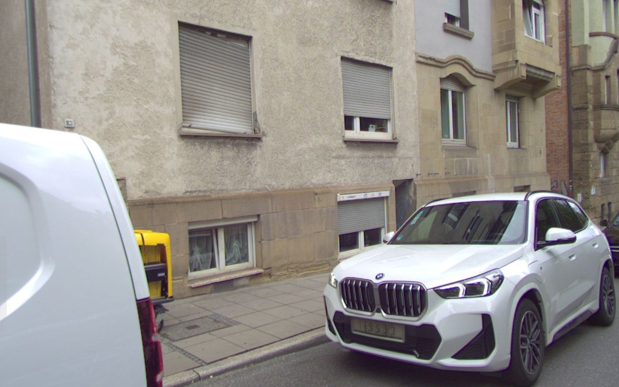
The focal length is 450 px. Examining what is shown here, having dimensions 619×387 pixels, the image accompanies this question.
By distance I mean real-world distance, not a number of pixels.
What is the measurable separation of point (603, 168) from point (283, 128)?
21.8 metres

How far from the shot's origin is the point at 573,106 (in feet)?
71.5

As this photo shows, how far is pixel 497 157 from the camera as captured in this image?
14616mm

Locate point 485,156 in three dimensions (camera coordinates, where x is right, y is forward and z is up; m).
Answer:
(5.19, 14.08, 1.07)

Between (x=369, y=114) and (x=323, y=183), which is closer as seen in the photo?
(x=323, y=183)

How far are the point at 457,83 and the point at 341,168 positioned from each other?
6.01m

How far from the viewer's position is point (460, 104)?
14.1 meters

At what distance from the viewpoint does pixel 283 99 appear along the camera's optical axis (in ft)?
27.1

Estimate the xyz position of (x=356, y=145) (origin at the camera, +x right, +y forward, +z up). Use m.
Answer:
(1.00, 9.72, 0.98)

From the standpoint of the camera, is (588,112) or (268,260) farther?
(588,112)

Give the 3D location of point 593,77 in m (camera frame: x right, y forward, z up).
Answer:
(12.39, 21.36, 4.92)

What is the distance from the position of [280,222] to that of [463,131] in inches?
322

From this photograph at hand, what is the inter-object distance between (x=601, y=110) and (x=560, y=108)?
1533mm

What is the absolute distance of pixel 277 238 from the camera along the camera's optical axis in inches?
315

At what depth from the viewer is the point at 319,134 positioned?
8934mm

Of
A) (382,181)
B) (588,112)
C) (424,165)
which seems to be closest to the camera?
(382,181)

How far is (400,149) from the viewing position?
10.9 meters

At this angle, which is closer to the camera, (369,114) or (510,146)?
(369,114)

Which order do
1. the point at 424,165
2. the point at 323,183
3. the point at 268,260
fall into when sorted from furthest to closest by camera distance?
1. the point at 424,165
2. the point at 323,183
3. the point at 268,260

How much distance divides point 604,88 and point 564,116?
1.85m

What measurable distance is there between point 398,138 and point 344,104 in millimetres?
1926

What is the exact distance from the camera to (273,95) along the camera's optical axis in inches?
317

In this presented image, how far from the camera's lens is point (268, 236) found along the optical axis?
308 inches
